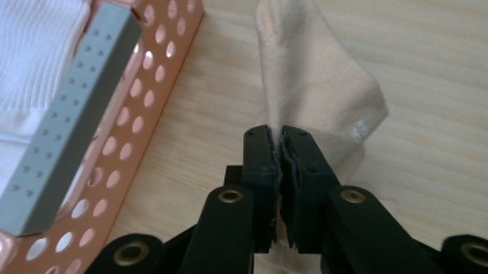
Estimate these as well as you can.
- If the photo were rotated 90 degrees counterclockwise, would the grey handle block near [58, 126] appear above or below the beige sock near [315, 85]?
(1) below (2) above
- 1
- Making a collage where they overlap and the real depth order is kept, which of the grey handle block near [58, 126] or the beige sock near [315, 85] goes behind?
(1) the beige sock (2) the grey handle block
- 1
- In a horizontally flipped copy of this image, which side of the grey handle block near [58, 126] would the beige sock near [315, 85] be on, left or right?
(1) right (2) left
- 2
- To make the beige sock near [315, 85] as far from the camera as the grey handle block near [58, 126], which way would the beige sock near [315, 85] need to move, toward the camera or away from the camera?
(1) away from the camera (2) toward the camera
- 2
